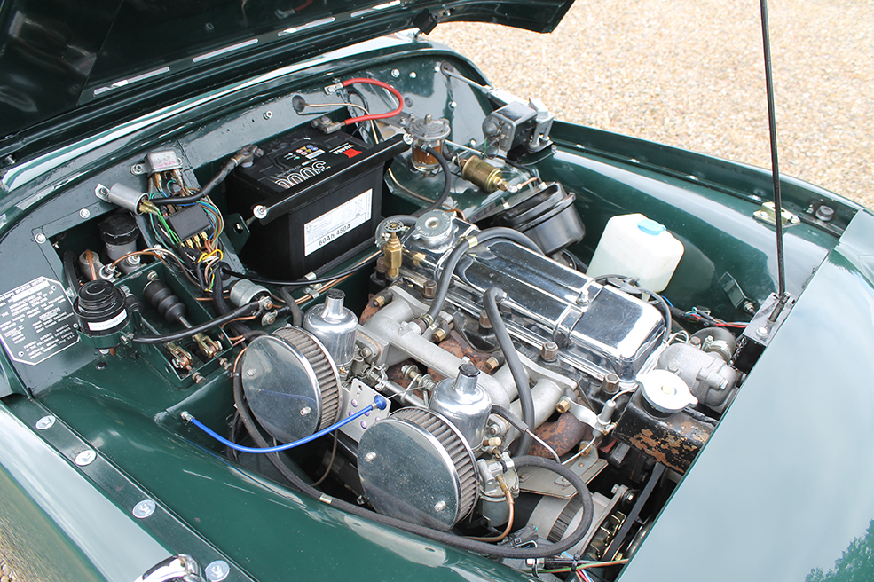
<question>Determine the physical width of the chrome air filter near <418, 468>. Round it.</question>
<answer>14 cm.</answer>
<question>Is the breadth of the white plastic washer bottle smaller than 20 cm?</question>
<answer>Yes.</answer>
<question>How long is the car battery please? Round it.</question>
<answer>27 cm.</answer>
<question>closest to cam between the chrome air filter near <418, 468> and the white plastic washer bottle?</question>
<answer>The chrome air filter.</answer>
